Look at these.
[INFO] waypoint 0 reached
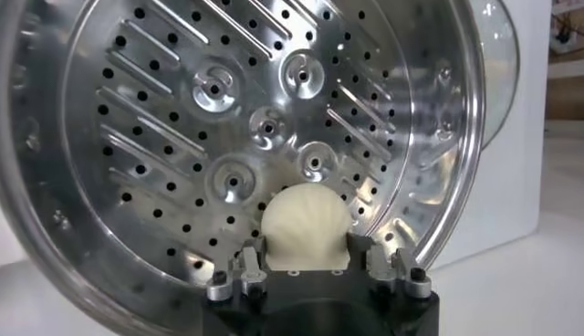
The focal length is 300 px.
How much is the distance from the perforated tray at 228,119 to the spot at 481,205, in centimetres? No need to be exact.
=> 51 centimetres
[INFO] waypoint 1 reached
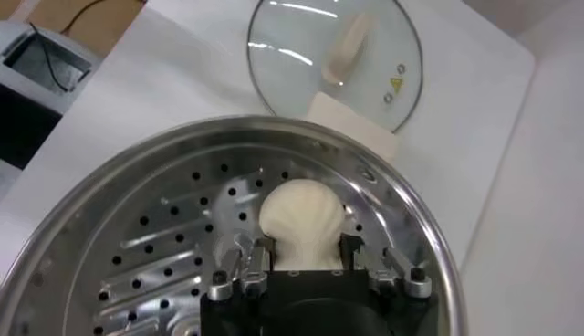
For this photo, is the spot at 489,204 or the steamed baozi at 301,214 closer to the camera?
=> The steamed baozi at 301,214
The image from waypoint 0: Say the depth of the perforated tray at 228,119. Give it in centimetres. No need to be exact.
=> 23 centimetres
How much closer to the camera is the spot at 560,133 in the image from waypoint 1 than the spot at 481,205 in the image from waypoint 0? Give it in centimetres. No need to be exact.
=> 10 centimetres
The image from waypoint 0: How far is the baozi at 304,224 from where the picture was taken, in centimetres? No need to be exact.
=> 23 centimetres
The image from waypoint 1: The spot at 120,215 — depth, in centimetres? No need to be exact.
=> 24 centimetres
